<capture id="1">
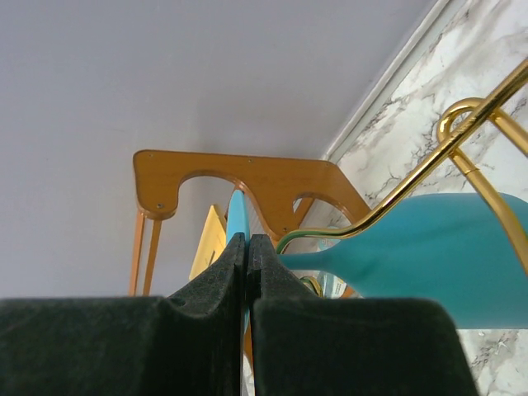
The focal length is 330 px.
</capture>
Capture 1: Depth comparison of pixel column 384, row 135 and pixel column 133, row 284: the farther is pixel column 133, row 284.
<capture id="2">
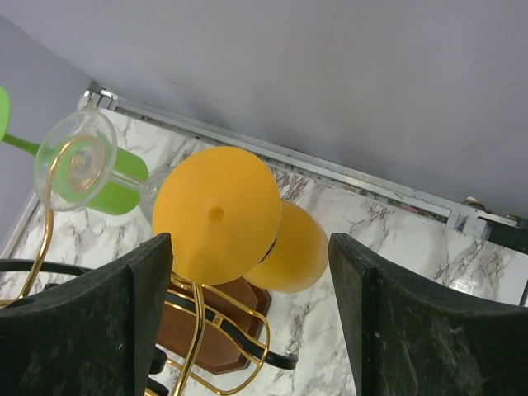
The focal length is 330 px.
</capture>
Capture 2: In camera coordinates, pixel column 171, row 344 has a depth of 42 centimeters.
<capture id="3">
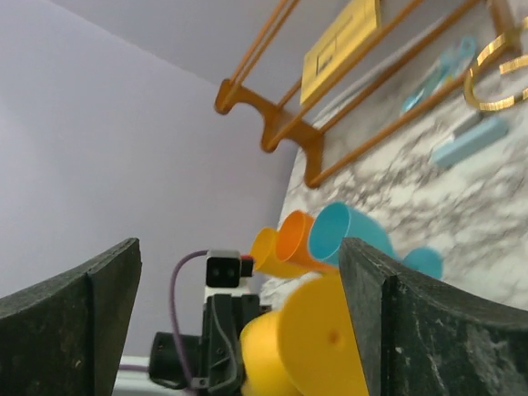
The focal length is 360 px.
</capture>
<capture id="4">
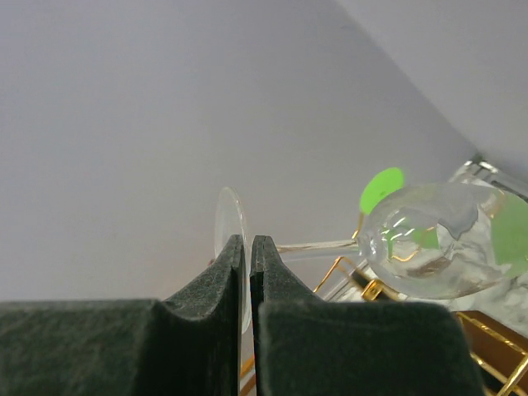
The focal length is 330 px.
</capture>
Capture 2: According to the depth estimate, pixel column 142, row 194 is 28 centimeters from the camera.
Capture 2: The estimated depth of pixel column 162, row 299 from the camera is 13 centimeters.
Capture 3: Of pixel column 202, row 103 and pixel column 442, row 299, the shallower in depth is pixel column 442, row 299.
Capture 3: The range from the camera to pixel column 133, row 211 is 88 centimeters.
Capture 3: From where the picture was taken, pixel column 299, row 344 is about 20 centimeters away.
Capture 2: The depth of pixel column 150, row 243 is 13 centimeters.
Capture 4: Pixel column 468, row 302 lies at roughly 52 centimeters from the camera.
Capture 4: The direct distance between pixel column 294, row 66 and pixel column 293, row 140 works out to 14 centimeters.
